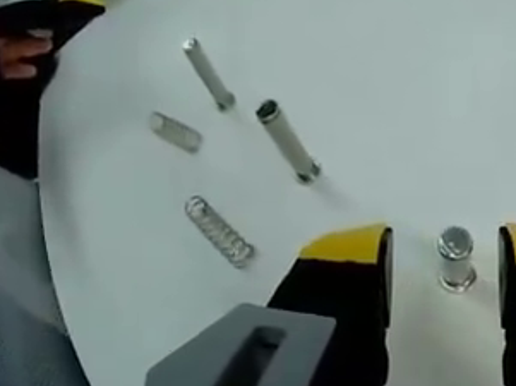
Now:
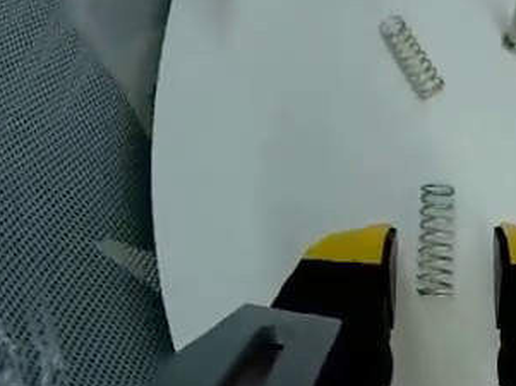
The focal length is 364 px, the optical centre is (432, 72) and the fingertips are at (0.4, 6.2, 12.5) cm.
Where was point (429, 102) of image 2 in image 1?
[248, 268]
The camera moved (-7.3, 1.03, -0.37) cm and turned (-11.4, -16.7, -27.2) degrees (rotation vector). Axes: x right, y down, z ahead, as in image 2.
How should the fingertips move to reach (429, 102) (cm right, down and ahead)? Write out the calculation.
Same point in image 1: (248, 268)
Lens distortion: too large to triangulate
Depth by eye ≈ 19.3 cm
Right of the camera = (x - centre x) × depth / focal length = (429 - 432) × 19.3 / 364 = -0.2 cm
Down from the camera = (y - centre y) × depth / focal length = (102 - 72) × 19.3 / 364 = 1.6 cm
Offset = (right, down, depth) - fingertips = (-0.2, 1.6, 19.3) - (0.4, 6.2, 12.5) = (-0.6, -4.6, 6.8) cm
Between the fingers? no
